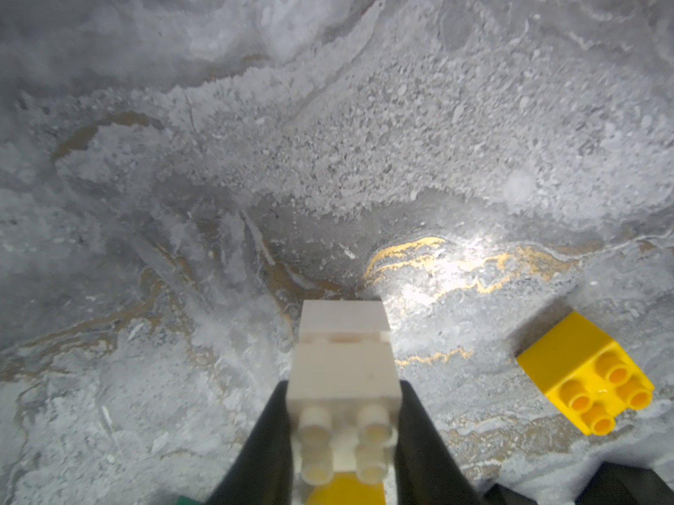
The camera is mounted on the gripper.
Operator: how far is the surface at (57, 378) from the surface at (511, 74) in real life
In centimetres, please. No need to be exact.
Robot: 19 centimetres.
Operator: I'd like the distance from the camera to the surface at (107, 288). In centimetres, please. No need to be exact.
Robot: 10 centimetres.
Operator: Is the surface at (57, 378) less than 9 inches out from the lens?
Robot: Yes.
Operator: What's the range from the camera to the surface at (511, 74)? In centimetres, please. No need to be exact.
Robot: 8 centimetres.
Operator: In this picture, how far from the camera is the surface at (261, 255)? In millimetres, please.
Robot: 100 millimetres.
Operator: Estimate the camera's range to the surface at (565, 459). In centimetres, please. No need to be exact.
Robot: 14 centimetres.
